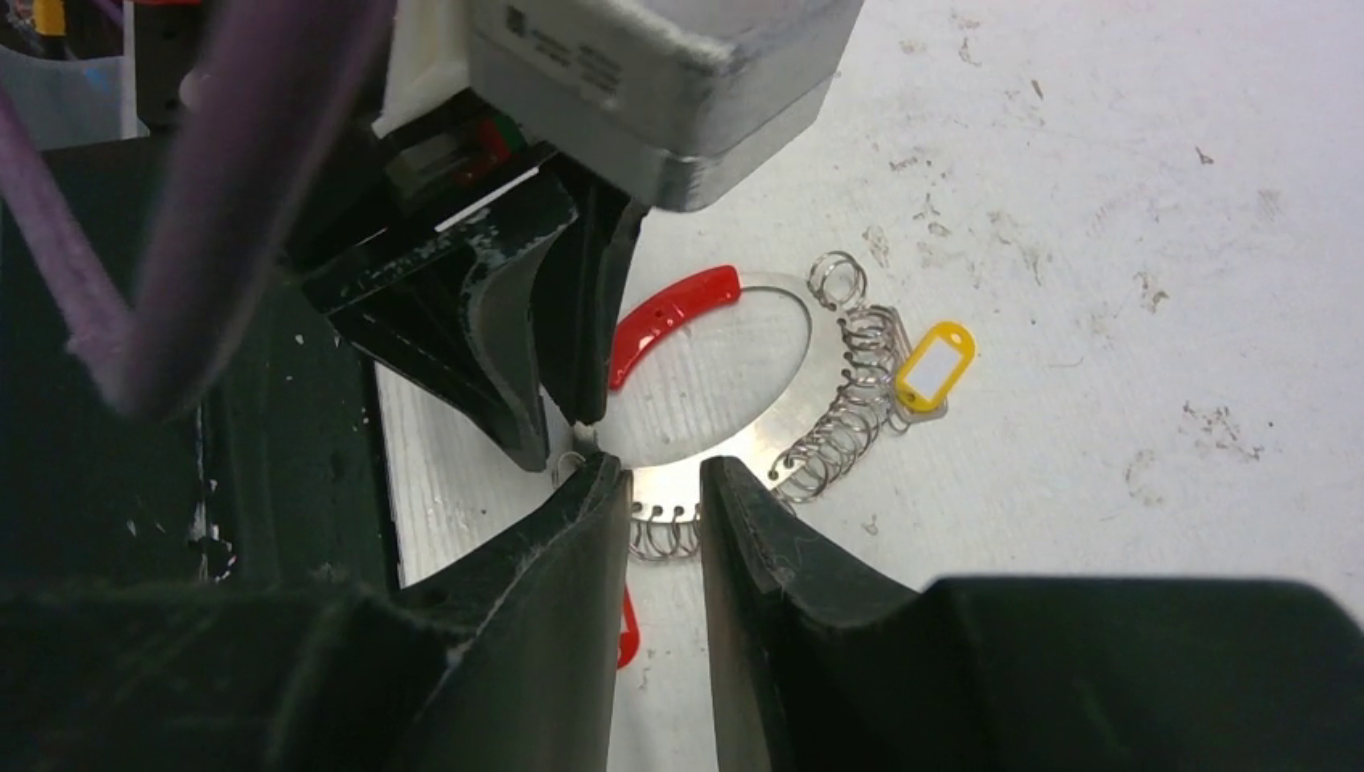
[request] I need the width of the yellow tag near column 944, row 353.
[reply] 2.3cm.
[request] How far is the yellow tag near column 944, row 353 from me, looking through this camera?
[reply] 30.4cm.
